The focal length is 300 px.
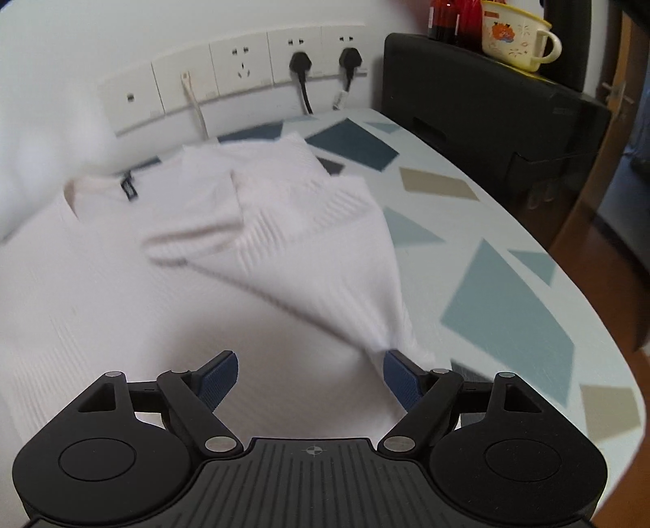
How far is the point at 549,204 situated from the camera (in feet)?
1.284

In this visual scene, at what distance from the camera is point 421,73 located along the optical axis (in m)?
0.342

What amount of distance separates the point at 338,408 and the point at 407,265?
13.4 centimetres

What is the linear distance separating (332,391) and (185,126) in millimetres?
434

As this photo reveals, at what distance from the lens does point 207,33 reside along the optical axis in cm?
30.5

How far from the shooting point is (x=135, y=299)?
0.768 feet

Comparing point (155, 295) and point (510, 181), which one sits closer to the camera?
point (155, 295)

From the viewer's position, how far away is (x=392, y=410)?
175 millimetres

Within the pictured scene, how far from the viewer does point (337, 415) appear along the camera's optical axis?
175 millimetres

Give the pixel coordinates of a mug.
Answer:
(516, 34)

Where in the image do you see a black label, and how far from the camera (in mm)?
(129, 188), 345 mm

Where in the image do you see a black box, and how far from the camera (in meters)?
[487, 94], 0.266 meters

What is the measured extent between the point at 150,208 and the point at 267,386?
0.249 m

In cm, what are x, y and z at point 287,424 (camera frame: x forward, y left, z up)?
(17.2, 1.5, -8.7)

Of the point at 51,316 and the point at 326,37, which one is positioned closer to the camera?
the point at 51,316

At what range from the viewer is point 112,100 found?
0.314 meters

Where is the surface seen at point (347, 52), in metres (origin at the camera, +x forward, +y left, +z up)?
(0.387, -0.059, 0.373)

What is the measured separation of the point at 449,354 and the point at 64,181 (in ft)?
1.875

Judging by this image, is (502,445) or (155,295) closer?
(502,445)

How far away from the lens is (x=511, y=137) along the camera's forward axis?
268mm
